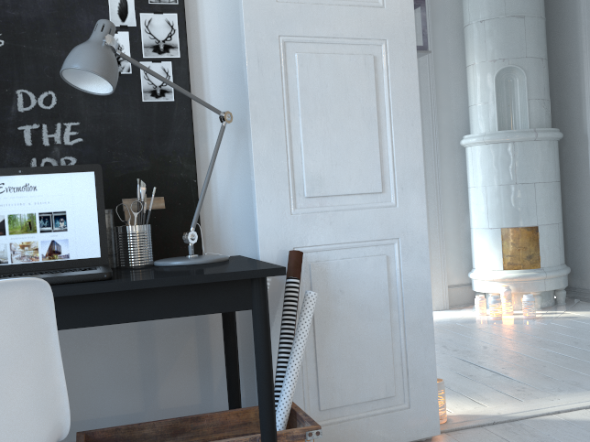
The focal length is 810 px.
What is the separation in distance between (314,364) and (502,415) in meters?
0.92

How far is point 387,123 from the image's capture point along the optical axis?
9.57 feet

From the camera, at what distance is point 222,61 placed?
286 cm

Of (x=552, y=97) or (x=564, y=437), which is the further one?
(x=552, y=97)

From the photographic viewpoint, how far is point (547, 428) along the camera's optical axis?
3.03 metres

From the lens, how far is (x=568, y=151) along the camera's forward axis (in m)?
6.35

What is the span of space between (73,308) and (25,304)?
1.74ft

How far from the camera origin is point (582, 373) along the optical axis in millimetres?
3849

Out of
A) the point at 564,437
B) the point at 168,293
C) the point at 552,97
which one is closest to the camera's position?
the point at 168,293

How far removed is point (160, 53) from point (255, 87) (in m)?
0.34

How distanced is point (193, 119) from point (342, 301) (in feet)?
2.67

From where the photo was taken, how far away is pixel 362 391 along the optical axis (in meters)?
2.87

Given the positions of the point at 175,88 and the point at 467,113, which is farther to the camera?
the point at 467,113

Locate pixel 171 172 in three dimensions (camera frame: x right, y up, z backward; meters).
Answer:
(-0.41, 0.16, -2.76)

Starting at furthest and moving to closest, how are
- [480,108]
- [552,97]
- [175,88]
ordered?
[552,97] > [480,108] > [175,88]

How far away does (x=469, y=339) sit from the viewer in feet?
16.3

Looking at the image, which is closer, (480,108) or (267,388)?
(267,388)

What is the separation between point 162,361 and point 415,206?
1.05 meters

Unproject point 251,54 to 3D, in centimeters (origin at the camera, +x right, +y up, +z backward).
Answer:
(-14, 55, -271)

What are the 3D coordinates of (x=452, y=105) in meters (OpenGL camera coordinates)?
(1.24, 0.92, -6.37)

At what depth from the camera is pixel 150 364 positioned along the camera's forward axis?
2.81 meters

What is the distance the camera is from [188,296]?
211cm

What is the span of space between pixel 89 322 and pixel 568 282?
205 inches
